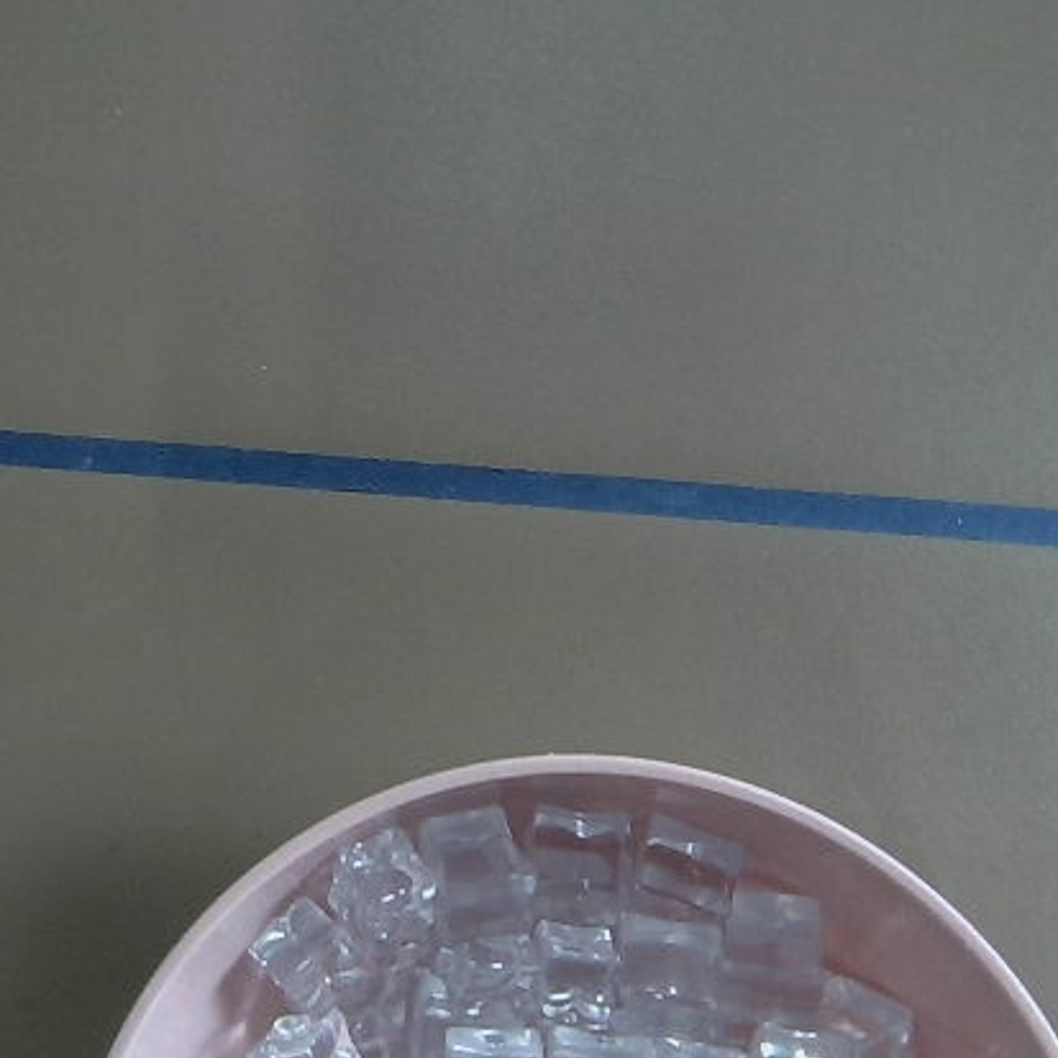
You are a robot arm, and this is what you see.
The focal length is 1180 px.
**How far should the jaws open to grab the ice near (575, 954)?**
17 mm.

